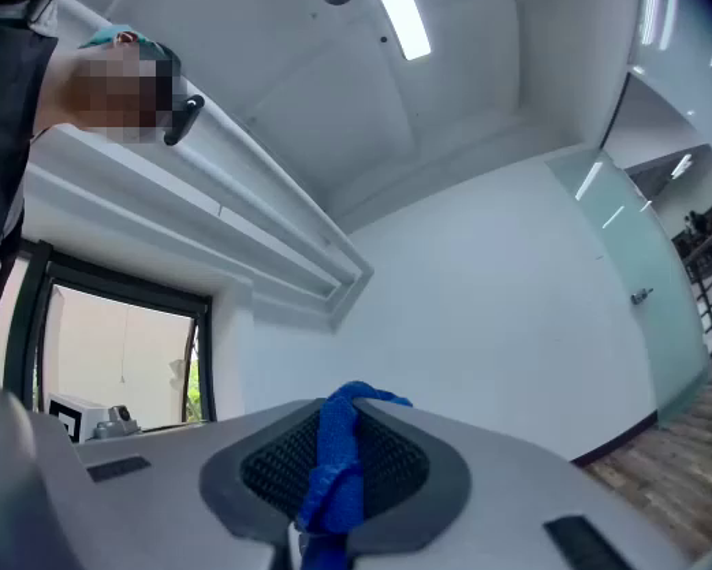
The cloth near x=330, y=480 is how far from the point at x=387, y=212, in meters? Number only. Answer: 2.20
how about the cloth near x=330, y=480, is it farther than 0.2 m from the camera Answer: nope
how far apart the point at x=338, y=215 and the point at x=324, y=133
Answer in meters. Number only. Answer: 0.91
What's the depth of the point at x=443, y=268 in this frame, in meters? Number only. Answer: 1.61
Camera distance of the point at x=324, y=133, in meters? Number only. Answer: 1.88
